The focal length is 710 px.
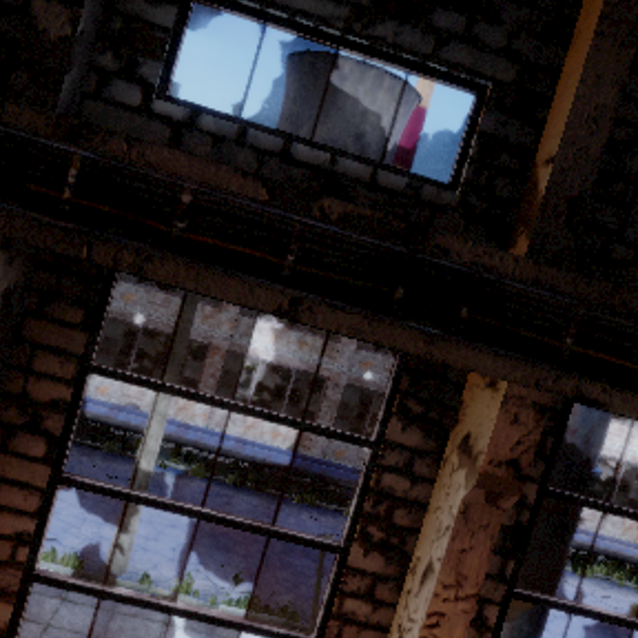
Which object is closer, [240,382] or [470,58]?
[470,58]

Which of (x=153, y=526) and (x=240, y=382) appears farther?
(x=240, y=382)

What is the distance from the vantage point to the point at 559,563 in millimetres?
7998

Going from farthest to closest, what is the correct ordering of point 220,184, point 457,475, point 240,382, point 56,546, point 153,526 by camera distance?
1. point 240,382
2. point 153,526
3. point 56,546
4. point 457,475
5. point 220,184

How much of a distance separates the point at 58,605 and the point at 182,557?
406 centimetres

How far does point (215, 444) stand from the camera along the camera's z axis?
78.9 ft

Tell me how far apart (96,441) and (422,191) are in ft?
66.7

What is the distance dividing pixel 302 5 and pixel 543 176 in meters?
2.64

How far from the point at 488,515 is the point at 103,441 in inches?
812

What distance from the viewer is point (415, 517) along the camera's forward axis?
22.3 feet

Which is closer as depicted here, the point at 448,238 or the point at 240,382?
the point at 448,238

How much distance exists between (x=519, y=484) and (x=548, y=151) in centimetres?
294

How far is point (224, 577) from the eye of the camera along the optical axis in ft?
54.9

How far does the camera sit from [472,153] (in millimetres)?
6602

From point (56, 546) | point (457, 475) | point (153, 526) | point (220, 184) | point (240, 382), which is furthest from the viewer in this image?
point (240, 382)

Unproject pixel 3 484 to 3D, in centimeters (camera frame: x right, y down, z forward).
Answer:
(-288, 151, 648)

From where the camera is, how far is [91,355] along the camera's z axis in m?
6.49

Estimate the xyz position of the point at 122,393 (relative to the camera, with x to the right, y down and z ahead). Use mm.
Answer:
(-7109, 2709, 25825)

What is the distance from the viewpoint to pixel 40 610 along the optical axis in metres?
13.1

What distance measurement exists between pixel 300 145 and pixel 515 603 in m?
5.65

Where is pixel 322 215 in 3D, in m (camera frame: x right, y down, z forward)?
(0.03, -0.80, 5.55)

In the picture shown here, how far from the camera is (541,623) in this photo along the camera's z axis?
8.04 meters

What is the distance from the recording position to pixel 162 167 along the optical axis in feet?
17.8
